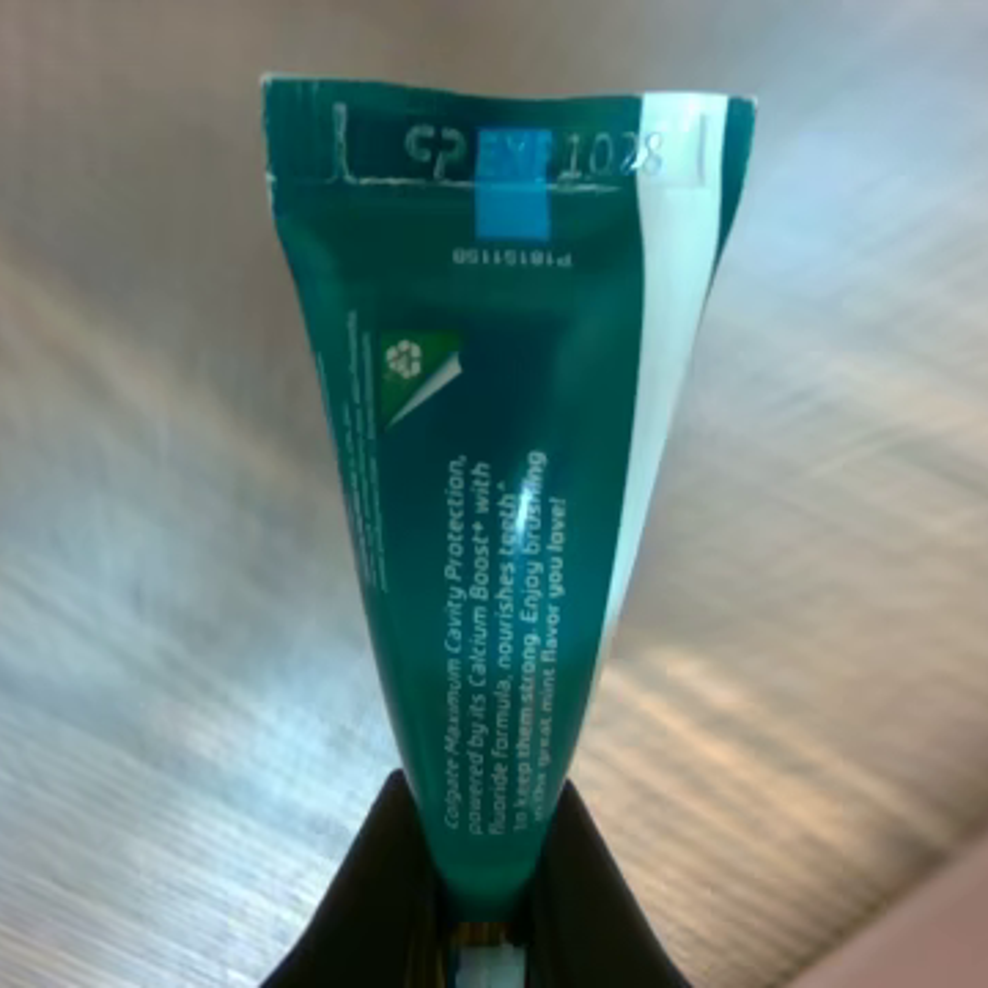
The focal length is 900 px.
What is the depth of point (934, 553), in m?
0.17
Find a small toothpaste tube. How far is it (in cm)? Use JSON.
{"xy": [506, 223], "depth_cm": 6.4}
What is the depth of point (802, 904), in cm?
20.0
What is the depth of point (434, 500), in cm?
6.5
